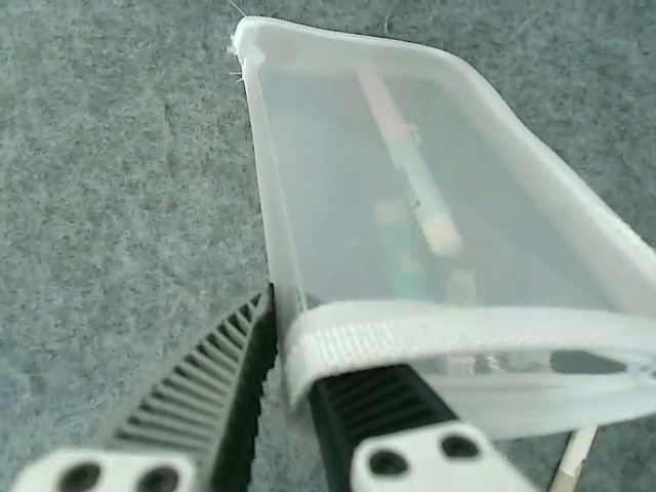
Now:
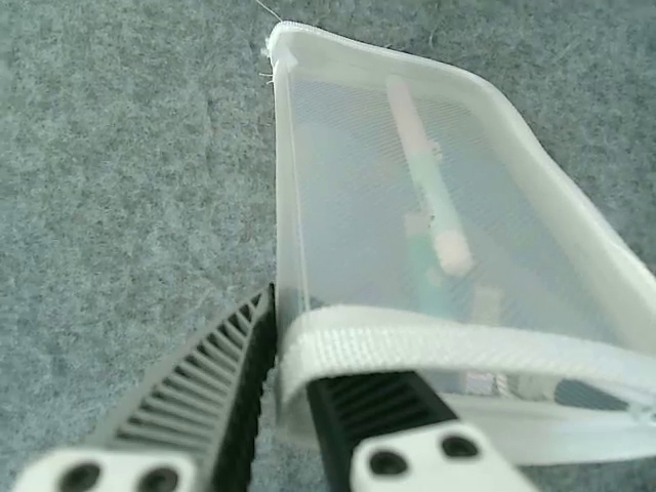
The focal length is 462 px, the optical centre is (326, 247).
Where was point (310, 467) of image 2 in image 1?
[298, 465]
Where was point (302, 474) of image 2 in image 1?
[292, 472]
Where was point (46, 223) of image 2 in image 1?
[12, 243]
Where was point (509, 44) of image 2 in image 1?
[466, 24]
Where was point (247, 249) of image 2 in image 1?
[217, 252]
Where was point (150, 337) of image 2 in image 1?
[127, 348]
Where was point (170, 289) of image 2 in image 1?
[143, 298]
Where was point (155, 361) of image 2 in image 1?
[134, 371]
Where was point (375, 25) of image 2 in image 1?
[329, 16]
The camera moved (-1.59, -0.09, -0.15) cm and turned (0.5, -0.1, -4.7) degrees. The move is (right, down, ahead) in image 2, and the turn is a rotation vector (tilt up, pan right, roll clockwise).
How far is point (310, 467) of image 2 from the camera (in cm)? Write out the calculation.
Same point in image 1: (298, 465)
Lens distortion: small
Corrected for the turn = (298, 465) rotated by (-0.5, 0.1, 4.7) degrees = (281, 467)
Parallax in x = 281 - 310 = -29 px
Pixels from centre = 281 - 326 = -45 px
Depth = (focal length * move right - pixels from centre * move ahead) / parallax = (462 * (-1.59) - (-45) * (-0.15)) / (-29) = (-734.58 - 6.75) / (-29) = -741.33 / (-29) = 25.6 cm
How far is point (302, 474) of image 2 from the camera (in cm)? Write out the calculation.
Same point in image 1: (292, 472)
Lens distortion: small
Corrected for the turn = (292, 472) rotated by (-0.5, 0.1, 4.7) degrees = (274, 473)
Parallax in x = 274 - 302 = -28 px
Pixels from centre = 274 - 326 = -52 px
Depth = (focal length * move right - pixels from centre * move ahead) / parallax = (462 * (-1.59) - (-52) * (-0.15)) / (-28) = (-734.58 - 7.8) / (-28) = -742.38 / (-28) = 26.5 cm
